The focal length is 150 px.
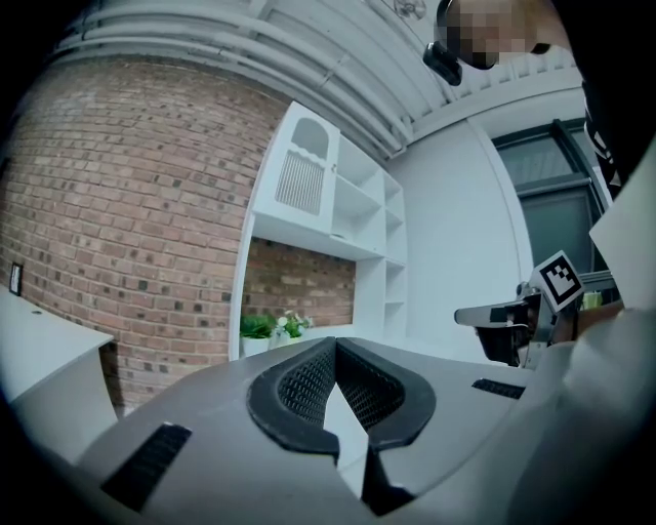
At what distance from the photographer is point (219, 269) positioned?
2.004ft

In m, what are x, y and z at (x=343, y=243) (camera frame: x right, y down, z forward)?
(0.055, -0.082, 0.697)

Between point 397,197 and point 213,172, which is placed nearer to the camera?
point 213,172

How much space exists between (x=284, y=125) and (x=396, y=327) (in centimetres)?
129.9

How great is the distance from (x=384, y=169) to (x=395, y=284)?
1.413 meters

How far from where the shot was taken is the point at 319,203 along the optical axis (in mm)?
592

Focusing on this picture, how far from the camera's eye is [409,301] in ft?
3.928

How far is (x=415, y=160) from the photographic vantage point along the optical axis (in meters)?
1.367

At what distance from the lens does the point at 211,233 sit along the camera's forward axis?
597 mm

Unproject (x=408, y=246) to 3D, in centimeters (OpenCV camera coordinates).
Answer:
(68.8, -13.5, 130.6)

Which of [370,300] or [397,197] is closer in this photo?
[370,300]

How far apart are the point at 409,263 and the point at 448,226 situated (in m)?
0.447

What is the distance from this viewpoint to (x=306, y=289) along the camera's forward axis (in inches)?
34.62

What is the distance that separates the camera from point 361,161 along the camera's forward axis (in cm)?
92.1

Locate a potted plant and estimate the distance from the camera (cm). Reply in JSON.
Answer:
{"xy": [255, 328], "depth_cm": 49.3}

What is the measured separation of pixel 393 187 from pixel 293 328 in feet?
3.963

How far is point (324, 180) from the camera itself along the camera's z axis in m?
0.620

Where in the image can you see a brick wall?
(134,206)

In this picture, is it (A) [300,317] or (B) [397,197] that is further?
(B) [397,197]
